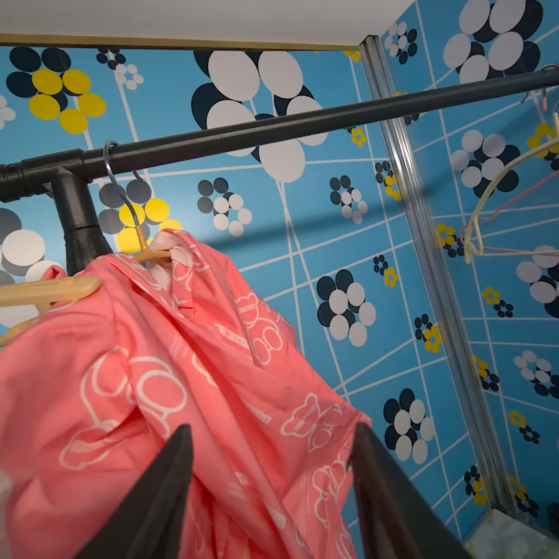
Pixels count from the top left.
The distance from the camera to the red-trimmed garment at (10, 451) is 11 cm.
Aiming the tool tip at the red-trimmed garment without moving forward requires 9 cm left and 2 cm down.
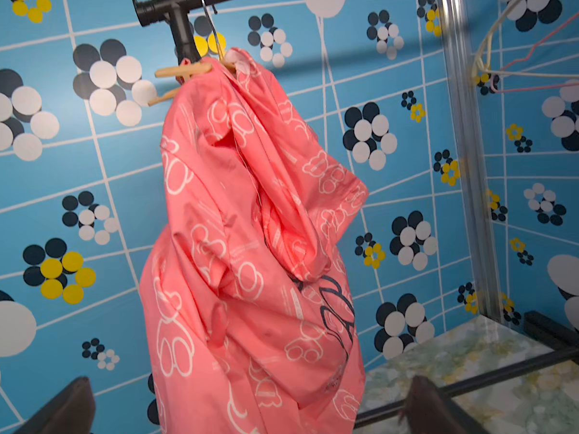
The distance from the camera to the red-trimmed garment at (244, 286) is 26 cm.
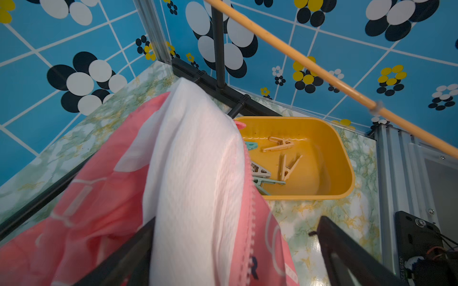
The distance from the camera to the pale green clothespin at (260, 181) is 33 cm.
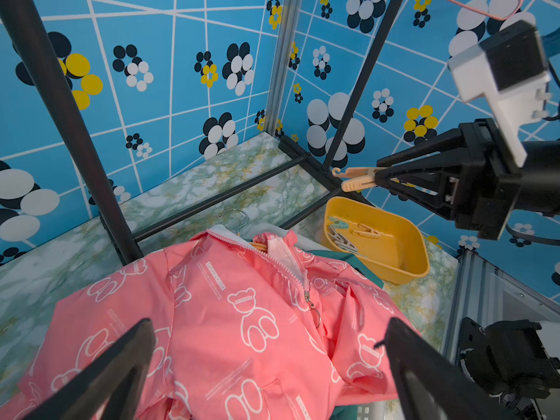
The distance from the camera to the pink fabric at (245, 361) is 23 cm.
